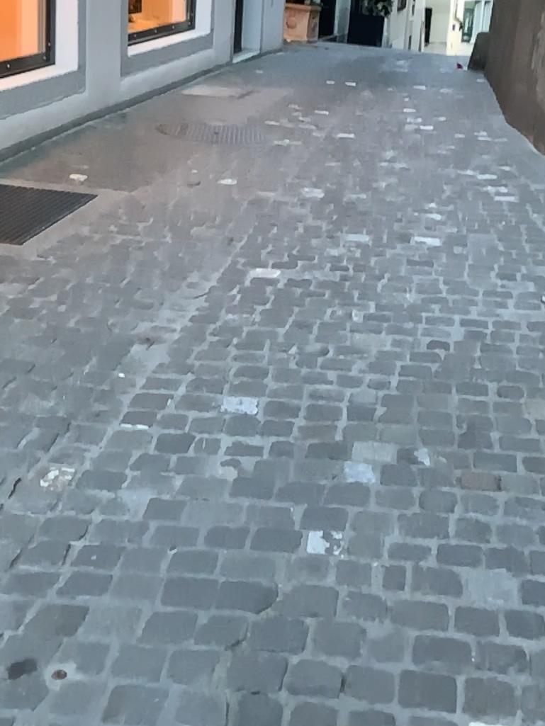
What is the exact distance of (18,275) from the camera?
3953mm

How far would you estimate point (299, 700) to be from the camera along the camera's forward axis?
1.93 metres

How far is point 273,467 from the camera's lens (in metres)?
2.72

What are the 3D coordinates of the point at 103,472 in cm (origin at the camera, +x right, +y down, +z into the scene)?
(-39, 25, 267)

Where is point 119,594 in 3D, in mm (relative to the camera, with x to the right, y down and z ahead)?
(-292, 437, 2219)

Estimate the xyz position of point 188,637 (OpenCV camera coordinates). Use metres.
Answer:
(-0.15, 0.49, 2.10)

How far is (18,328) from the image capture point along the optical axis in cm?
349

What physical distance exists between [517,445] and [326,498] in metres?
0.56

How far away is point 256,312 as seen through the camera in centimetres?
370

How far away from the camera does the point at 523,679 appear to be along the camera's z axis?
6.52ft

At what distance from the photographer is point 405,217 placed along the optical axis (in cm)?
490

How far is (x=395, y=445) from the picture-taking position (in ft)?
9.29

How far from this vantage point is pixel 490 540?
7.90ft
